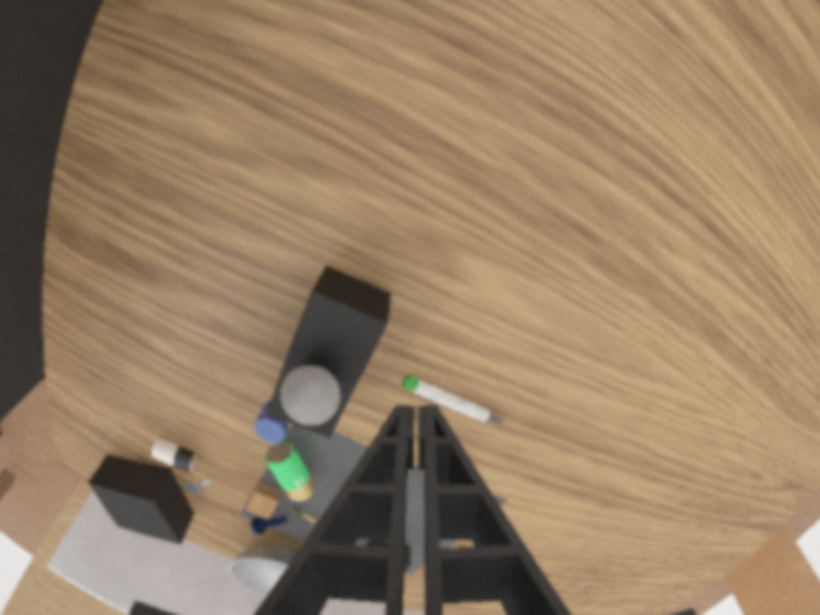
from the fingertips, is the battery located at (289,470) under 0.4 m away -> yes
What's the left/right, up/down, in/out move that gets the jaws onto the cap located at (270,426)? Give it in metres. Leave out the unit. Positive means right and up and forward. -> (-0.139, -0.160, +0.164)
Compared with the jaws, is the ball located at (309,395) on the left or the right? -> left
